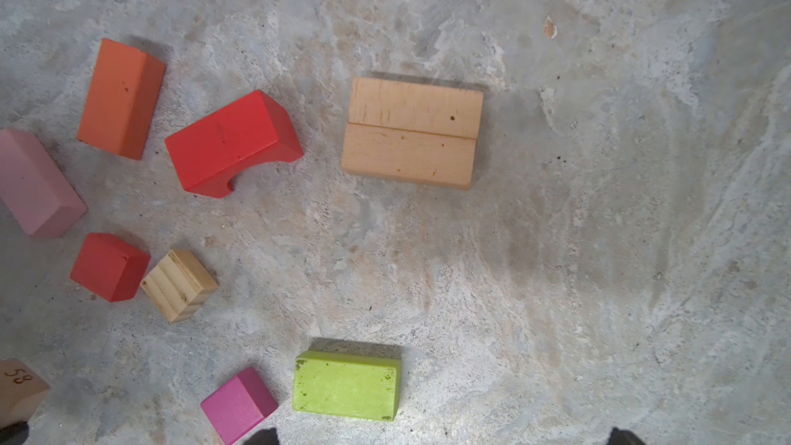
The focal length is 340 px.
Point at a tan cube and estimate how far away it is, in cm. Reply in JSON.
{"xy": [179, 284], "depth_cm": 20.4}
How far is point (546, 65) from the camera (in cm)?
20.0
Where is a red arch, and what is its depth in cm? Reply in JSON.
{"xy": [230, 142], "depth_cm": 18.4}
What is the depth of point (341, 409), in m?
0.198
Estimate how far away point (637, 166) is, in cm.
19.7
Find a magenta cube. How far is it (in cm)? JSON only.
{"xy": [239, 405], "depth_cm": 20.2}
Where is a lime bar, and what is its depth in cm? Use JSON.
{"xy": [346, 385], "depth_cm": 19.7}
